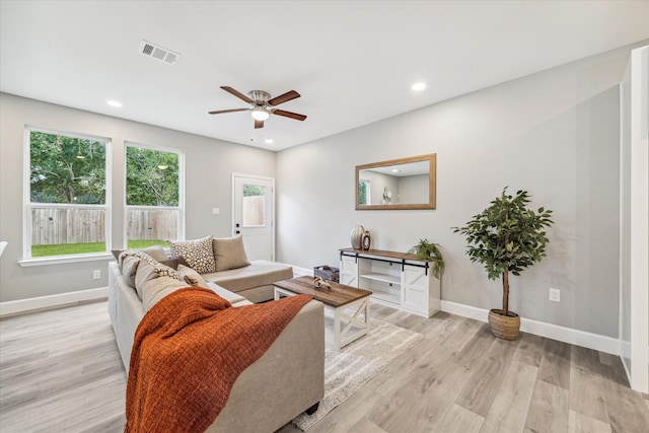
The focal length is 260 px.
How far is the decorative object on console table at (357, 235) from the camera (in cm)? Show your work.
Edges: (359, 224), (354, 249)
Physical size: about 39.1 cm
Apparent size = sqrt((359 - 354)^2 + (249 - 224)^2) = 25 px
Distance = focal length * physical size / apparent size = 260 * 39.1 / 25 = 406.6 cm
